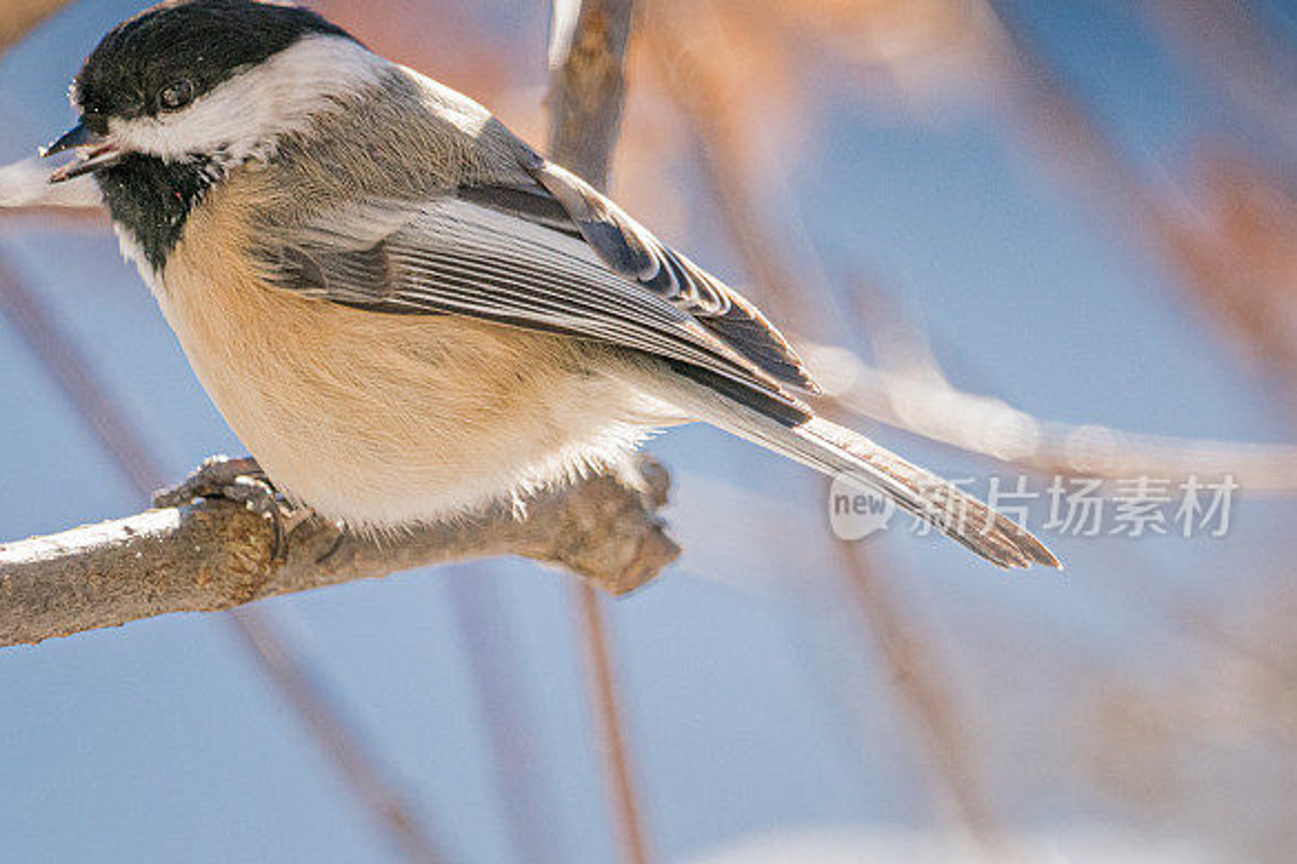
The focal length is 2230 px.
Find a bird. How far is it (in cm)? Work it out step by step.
Position in the image: (425, 287)
Edge pixels: (78, 109), (1056, 563)
Span in pixels = √((1056 - 78)² + (563 - 109)²) = 1078 px
True span ≈ 12.3 cm
Depth = focal length × true span / span in pixels = 2230 × 12.3 / 1078 = 25.4 cm
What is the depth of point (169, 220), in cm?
25.8
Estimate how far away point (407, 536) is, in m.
0.252
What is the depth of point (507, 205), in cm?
25.7
